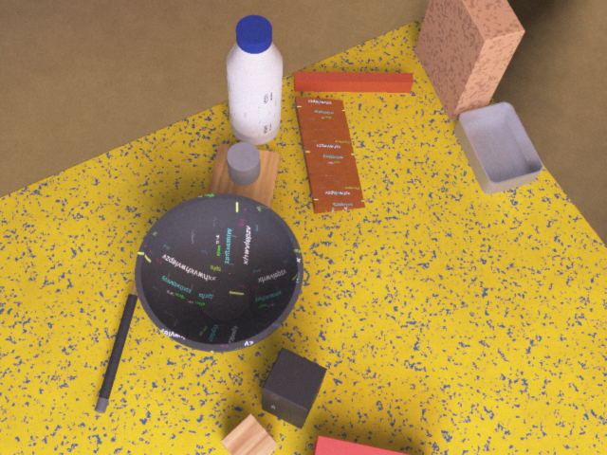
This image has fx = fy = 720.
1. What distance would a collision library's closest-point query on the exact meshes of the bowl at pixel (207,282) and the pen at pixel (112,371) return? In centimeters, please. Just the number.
3.4
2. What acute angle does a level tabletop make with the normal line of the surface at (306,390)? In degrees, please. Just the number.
90
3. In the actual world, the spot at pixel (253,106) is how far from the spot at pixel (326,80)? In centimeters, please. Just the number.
10.9
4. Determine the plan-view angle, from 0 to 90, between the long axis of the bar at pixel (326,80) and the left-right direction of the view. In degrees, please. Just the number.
1
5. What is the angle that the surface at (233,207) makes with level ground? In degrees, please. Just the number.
77
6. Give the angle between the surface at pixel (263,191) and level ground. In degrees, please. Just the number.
0
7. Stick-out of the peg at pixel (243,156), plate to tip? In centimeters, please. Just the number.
2.9
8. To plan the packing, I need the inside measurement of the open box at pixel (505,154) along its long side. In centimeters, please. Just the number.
8.0
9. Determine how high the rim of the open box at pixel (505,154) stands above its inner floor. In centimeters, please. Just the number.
2.0
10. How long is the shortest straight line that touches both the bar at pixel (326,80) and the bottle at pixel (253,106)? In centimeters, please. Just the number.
3.1
